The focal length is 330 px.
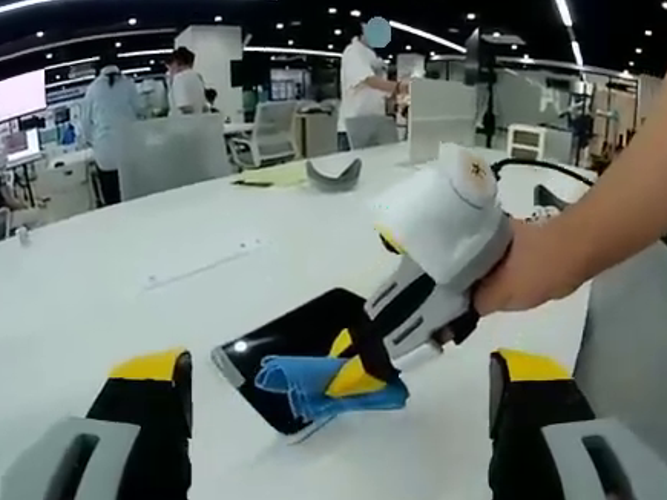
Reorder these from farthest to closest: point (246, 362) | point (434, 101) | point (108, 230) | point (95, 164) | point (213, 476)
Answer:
point (95, 164), point (434, 101), point (108, 230), point (246, 362), point (213, 476)

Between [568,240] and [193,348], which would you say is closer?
[568,240]

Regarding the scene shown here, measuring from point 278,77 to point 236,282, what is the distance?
19.316 feet

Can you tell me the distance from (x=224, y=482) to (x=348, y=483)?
10.9 centimetres

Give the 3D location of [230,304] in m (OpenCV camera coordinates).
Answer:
(-0.156, 0.085, 0.477)

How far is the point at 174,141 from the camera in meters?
1.088

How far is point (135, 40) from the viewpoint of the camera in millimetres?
4478

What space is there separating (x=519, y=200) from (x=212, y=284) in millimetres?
892

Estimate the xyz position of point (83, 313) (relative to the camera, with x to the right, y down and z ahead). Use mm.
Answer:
(-413, 120, 417)

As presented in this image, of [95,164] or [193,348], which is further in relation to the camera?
[95,164]

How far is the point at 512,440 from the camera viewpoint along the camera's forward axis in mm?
66

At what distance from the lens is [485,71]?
2.013 metres

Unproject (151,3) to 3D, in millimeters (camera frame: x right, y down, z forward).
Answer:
(-2952, -3795, 3438)

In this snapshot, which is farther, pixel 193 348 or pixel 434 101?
pixel 434 101

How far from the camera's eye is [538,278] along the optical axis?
0.185 meters

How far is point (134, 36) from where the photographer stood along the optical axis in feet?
14.284

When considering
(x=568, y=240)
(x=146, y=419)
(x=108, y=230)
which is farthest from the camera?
(x=108, y=230)

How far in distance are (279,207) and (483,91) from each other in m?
2.006

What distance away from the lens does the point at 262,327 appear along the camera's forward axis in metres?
0.423

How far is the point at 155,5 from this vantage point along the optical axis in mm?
3541

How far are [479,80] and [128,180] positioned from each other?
2376 millimetres

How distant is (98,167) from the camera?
1943 millimetres

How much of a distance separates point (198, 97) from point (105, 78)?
2.771 feet
